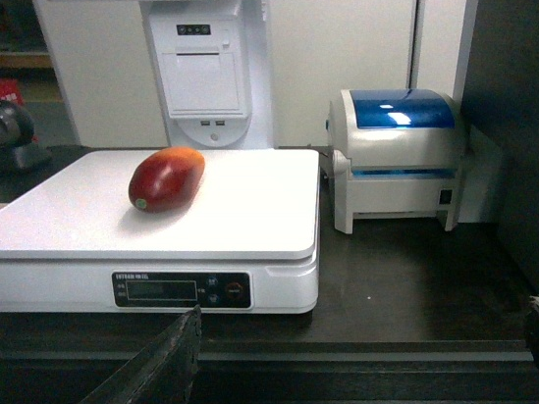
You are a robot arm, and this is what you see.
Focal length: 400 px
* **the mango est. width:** 69 mm
